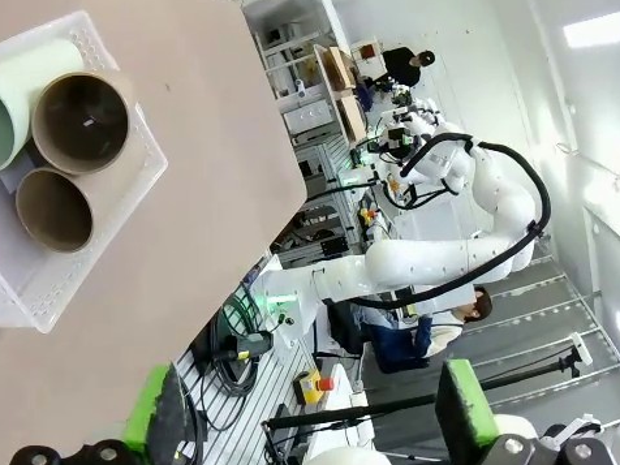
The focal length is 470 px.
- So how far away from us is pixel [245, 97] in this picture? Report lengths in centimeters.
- approximately 105.7 centimeters
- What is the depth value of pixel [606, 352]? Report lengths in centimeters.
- approximately 354.6 centimeters
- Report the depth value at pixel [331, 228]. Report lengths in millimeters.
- approximately 2723 millimeters
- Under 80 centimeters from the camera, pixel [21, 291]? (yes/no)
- yes
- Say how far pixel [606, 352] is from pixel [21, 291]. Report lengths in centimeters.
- approximately 442.6 centimeters
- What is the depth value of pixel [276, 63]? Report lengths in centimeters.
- approximately 428.8 centimeters
